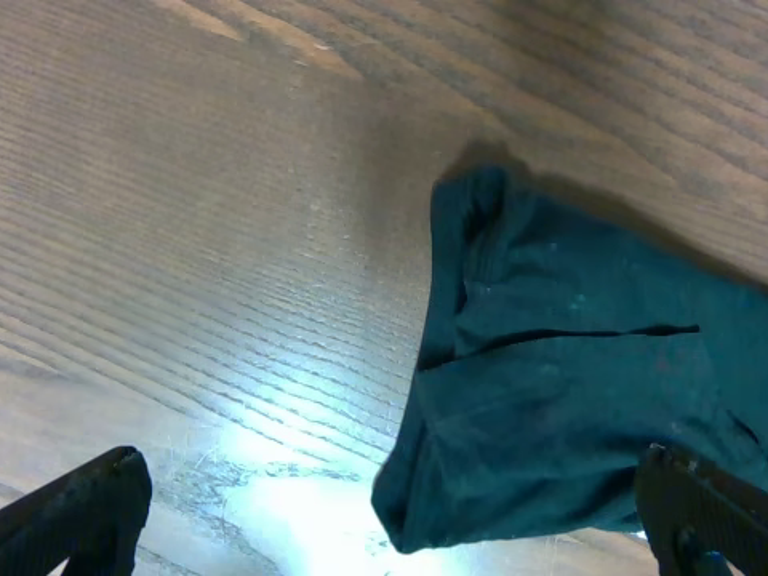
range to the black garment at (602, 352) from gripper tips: 182 millimeters
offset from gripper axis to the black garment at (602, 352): right: 99 millimeters; down: 64 millimeters
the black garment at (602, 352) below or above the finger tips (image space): above
